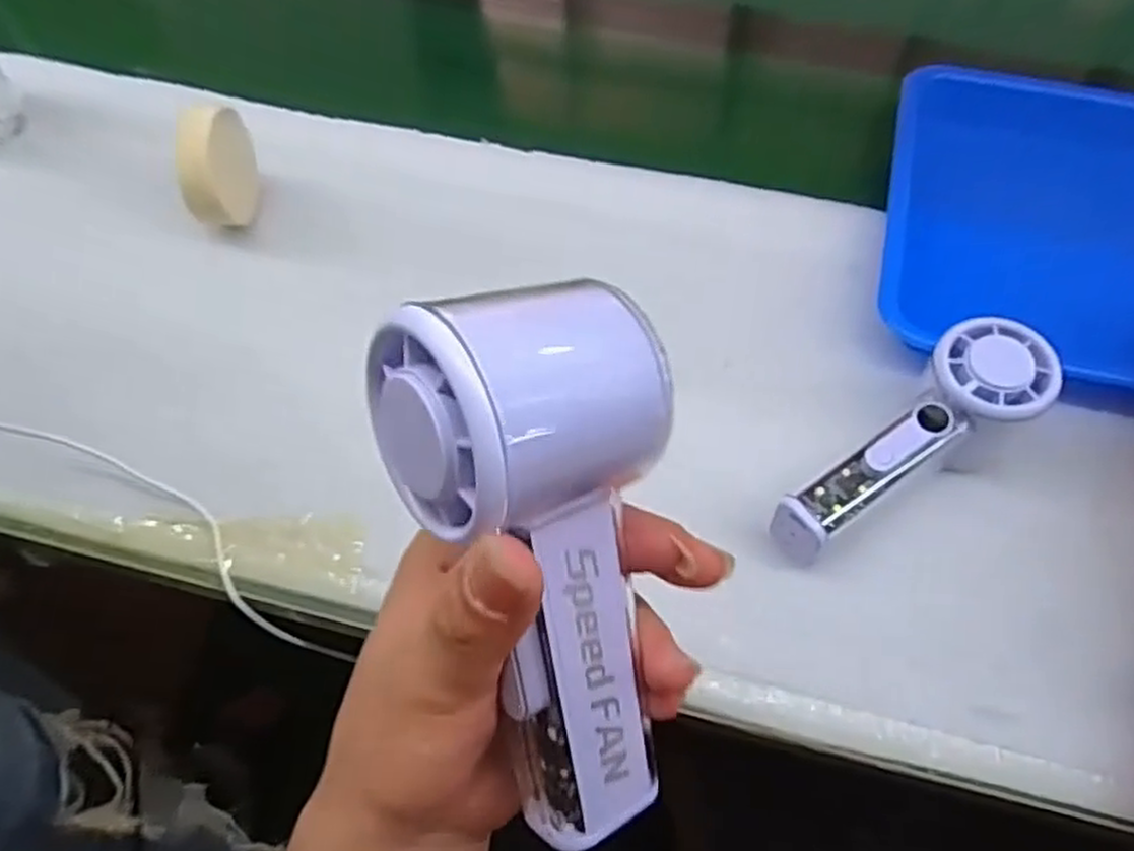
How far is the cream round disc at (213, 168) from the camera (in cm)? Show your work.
Edge pixels: (204, 104), (229, 232)
True size ≈ 7.6 cm
Size in pixels = √((229 − 204)² + (232 − 104)²) = 130 px
Focal length ≈ 780 px
Depth = focal length × true size / size in pixels = 780 × 7.6 / 130 = 45.6 cm
